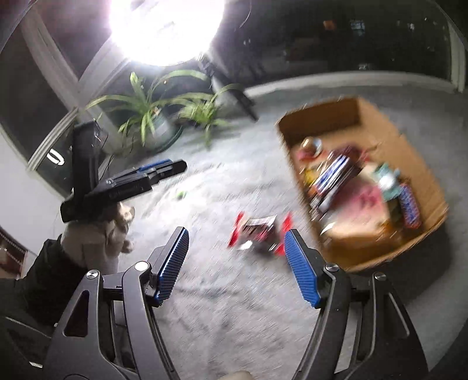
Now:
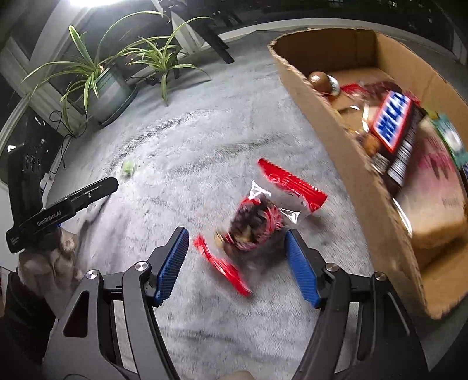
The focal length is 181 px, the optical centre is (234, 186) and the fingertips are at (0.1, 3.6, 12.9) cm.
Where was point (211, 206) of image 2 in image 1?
[235, 221]
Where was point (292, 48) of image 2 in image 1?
[292, 123]
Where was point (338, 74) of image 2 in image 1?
[326, 136]
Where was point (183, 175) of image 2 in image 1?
[220, 202]
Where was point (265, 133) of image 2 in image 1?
[271, 179]
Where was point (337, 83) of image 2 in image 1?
[321, 145]
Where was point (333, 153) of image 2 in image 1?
[301, 194]
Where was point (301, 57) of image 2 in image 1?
[299, 128]
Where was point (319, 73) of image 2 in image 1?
[308, 140]
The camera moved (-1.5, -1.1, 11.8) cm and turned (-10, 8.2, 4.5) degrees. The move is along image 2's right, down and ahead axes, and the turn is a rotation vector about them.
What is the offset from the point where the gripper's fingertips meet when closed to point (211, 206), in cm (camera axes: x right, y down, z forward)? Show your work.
In image 1: (235, 221)
Lens distortion: too large to triangulate
Estimated depth ≈ 15.2 cm
Right of the camera = (x − centre x) × depth / focal length = (211 − 234) × 15.2 / 181 = -1.9 cm
Down from the camera = (y − centre y) × depth / focal length = (206 − 186) × 15.2 / 181 = 1.7 cm
Offset = (right, down, depth) − fingertips = (-1.9, 1.7, 15.2) − (0.1, 3.6, 12.9) = (-2.0, -1.9, 2.3) cm
Between the fingers? no
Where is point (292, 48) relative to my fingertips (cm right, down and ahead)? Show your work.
In image 1: (292, 123)
Lens distortion: too large to triangulate
Estimated depth ≈ 14.9 cm
Right of the camera ≈ 6.4 cm
Down from the camera ≈ -15.2 cm
Offset = (right, down, depth) − fingertips = (6.4, -15.2, 14.9) − (0.1, 3.6, 12.9) = (6.3, -18.8, 2.0) cm
Between the fingers? no
